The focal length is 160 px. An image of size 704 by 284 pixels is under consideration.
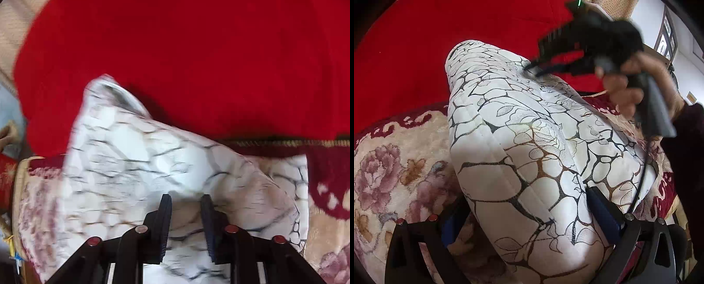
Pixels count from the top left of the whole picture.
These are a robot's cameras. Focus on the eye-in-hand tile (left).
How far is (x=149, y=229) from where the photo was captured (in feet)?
0.251

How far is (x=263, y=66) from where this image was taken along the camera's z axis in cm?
14.1

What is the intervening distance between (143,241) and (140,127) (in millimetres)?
86

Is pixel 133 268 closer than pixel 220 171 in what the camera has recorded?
Yes

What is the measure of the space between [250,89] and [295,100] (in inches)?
2.23

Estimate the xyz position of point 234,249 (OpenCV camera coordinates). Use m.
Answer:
(0.027, 0.049, 0.057)

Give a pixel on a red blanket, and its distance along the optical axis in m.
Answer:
(206,52), 0.148 m

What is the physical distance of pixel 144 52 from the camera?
163 mm

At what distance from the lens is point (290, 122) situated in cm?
15.4

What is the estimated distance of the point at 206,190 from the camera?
0.115m

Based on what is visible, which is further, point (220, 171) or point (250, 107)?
point (250, 107)

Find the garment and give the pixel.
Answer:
(134, 166)

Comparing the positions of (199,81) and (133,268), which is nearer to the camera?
(133,268)

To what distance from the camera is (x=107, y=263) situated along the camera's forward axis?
2.17 inches

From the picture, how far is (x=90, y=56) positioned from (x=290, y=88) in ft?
0.853

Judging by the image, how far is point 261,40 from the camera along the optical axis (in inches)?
5.01

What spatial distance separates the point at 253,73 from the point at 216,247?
166 mm

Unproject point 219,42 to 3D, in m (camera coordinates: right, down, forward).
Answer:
(0.044, -0.107, 0.140)

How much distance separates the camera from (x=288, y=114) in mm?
152
